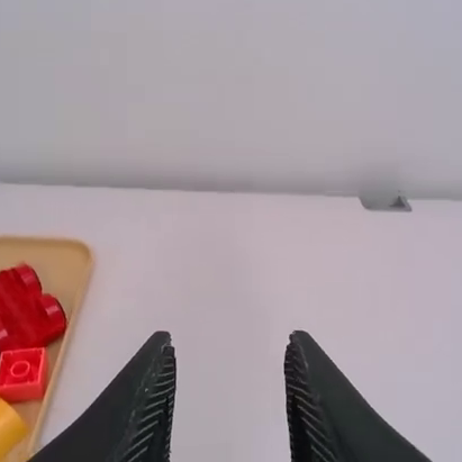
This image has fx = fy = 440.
Left/right offset of the red block with respect to the end effector, in mm?
left: 152
Seen from my wrist camera, is the red block above or below my line, and how far, in mm?
down: 187
Is the red block still farther away than 70mm along the line the tool tip is pointing?
yes
